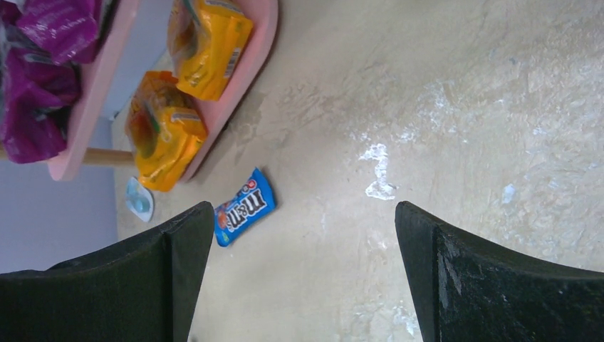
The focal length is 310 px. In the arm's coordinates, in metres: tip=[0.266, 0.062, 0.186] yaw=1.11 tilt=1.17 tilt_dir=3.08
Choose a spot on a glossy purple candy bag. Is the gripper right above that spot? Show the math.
Glossy purple candy bag: at (59, 23)
Where the gripper would land: (437, 209)
Gap right in the picture ~ -0.259 m
Gap up in the picture ~ 0.178 m
Picture right, in the arm's axes = (cos(yaw), sin(yaw)) = (cos(1.11), sin(1.11)) = (0.445, 0.896)
Picture up, in the arm's axes = (-sin(yaw), cos(yaw)) = (-0.896, 0.445)
Move = gap right * picture right + gap up * picture up = -0.259 * (0.445, 0.896) + 0.178 * (-0.896, 0.445) = (-0.275, -0.153) m
New position = tip + move = (0.266, 0.062) + (-0.275, -0.153) = (-0.009, -0.091) m
Distance to move = sqrt((-0.275)**2 + (-0.153)**2) = 0.315 m
Lined up (within 0.02 m)? 0.315 >= 0.02, so no
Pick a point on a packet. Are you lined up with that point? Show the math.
Packet: at (250, 206)
Where the gripper would land: (437, 209)
Gap right in the picture ~ -0.242 m
Gap up in the picture ~ 0.007 m
Picture right, in the arm's axes = (cos(yaw), sin(yaw)) = (cos(1.11), sin(1.11)) = (0.445, 0.896)
Picture up, in the arm's axes = (-sin(yaw), cos(yaw)) = (-0.896, 0.445)
Move = gap right * picture right + gap up * picture up = -0.242 * (0.445, 0.896) + 0.007 * (-0.896, 0.445) = (-0.114, -0.214) m
New position = tip + move = (0.266, 0.062) + (-0.114, -0.214) = (0.152, -0.152) m
Distance to move = sqrt((-0.114)**2 + (-0.214)**2) = 0.242 m
Lined up (within 0.02 m)? 0.242 >= 0.02, so no
